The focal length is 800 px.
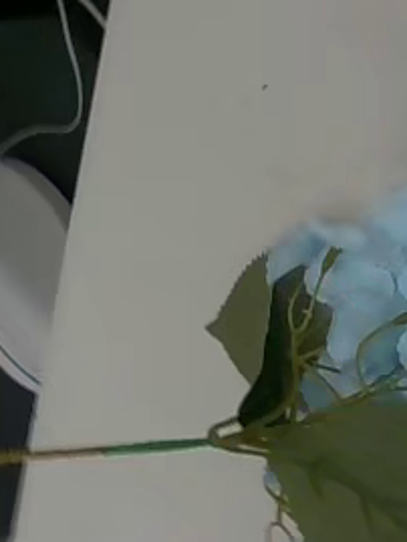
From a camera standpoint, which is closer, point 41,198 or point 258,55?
point 258,55

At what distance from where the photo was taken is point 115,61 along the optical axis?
1.233 ft

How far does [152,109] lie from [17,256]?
1.438 m

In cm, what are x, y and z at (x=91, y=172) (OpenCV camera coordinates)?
(-5.6, -4.8, 41.0)

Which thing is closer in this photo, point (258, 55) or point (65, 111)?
point (258, 55)

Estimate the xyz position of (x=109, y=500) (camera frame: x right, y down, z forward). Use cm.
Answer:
(-6.0, 14.6, 49.2)

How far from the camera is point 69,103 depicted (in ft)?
5.036

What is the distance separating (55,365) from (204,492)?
0.422ft

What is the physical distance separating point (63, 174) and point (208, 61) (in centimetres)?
130.2

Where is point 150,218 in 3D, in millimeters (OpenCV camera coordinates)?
(-25, -24, 390)

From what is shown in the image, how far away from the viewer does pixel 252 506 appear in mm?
398

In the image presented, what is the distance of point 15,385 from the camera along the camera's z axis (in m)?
1.963

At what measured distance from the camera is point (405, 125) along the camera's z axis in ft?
0.935

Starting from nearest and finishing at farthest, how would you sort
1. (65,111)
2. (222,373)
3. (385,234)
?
1. (385,234)
2. (222,373)
3. (65,111)

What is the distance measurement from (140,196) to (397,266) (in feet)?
0.527

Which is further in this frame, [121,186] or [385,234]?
[121,186]

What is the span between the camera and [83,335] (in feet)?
1.500

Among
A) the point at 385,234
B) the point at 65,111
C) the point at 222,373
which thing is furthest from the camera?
the point at 65,111

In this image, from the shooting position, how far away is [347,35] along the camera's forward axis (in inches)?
11.48

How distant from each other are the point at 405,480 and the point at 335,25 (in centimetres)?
16.4

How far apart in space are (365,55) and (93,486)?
0.326m

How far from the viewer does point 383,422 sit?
218 mm

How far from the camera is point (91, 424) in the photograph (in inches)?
18.92
